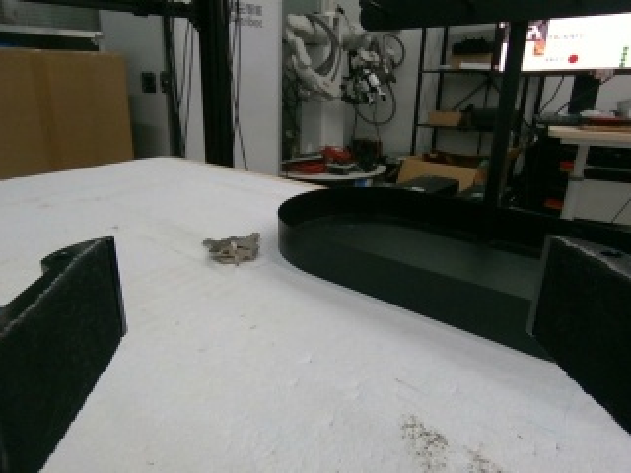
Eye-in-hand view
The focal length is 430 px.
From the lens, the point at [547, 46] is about 143.9 cm away.
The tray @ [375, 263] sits 27.4 cm from the camera.
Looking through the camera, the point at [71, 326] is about 6.5 cm away.
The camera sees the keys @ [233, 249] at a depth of 32.9 cm.
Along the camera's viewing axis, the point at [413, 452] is 16.3 cm out.
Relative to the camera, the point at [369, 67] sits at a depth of 331.3 cm.
